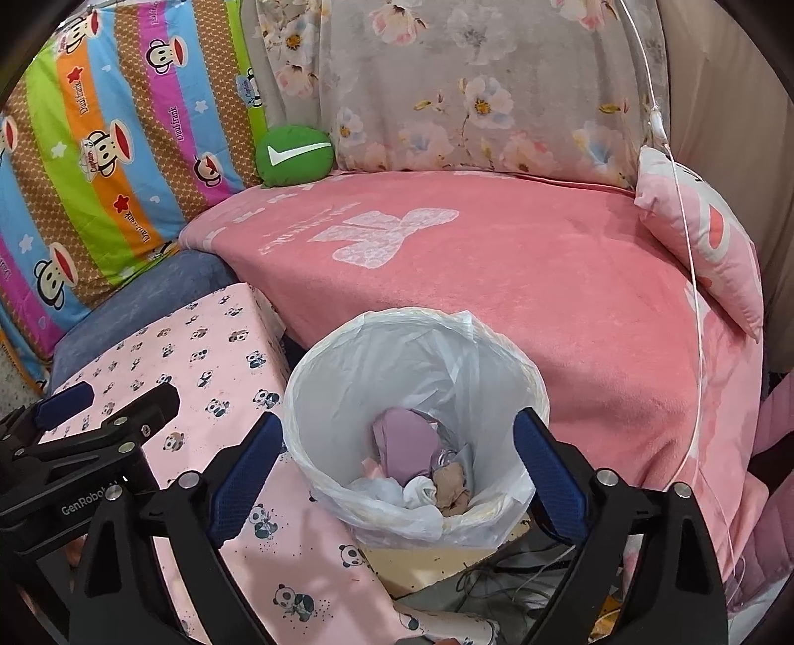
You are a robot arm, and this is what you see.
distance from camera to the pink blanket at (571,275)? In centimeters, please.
about 38 cm

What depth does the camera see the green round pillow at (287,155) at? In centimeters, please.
about 107 cm

